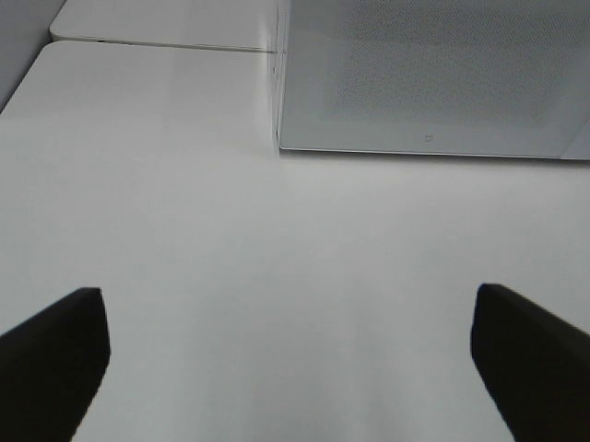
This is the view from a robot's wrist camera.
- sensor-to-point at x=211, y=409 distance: 33.4 centimeters.
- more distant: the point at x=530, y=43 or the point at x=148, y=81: The point at x=148, y=81.
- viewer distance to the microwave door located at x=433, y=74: 42.9 centimeters.
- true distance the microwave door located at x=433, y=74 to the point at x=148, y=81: 36.6 centimeters.
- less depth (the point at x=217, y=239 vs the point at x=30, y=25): The point at x=217, y=239.
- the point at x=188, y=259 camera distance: 42.0 centimeters.
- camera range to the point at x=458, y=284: 41.9 centimeters.
